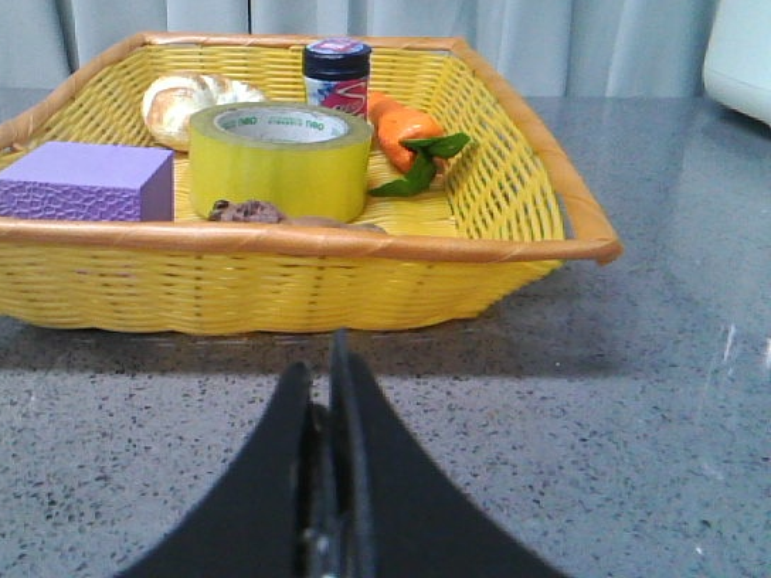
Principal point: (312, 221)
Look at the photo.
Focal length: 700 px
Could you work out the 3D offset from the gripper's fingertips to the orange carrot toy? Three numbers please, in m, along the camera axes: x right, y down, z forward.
(0.062, -0.090, 0.346)
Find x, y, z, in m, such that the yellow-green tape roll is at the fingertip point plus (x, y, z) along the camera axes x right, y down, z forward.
(-0.021, -0.065, 0.258)
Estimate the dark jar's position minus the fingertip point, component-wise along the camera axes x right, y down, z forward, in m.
(0.012, -0.132, 0.359)
